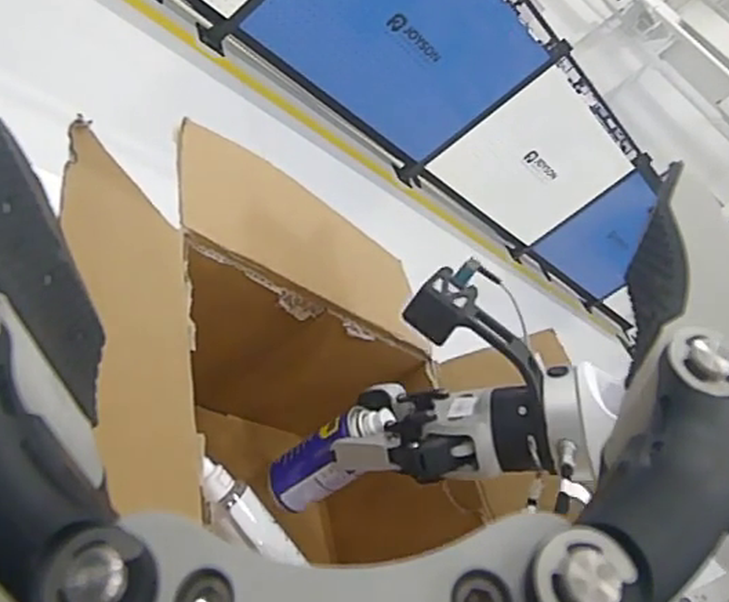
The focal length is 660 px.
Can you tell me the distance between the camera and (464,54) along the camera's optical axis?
304.9 cm

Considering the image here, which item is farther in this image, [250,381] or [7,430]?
[250,381]

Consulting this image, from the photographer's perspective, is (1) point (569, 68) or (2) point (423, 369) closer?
(2) point (423, 369)

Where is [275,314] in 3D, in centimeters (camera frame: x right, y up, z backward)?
(-7.2, -1.0, -55.4)

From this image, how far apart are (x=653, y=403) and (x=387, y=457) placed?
430 mm

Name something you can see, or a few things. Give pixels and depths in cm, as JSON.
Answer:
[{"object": "box", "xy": [272, 293], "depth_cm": 53.1}, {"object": "can", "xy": [314, 463], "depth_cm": 56.9}]

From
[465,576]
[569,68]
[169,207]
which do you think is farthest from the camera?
[569,68]

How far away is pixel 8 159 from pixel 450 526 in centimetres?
55.0

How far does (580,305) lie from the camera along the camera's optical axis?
17.244 ft

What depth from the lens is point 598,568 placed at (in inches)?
2.61

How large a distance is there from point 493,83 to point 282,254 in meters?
3.030

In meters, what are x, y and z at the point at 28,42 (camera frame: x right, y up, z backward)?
(-0.925, 0.690, -1.655)

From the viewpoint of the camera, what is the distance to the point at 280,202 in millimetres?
575

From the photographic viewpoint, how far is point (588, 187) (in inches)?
164.87

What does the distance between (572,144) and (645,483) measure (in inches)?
158.55

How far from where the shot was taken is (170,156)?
1.939 meters

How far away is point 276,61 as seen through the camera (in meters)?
2.755

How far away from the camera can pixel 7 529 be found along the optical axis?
0.230 feet
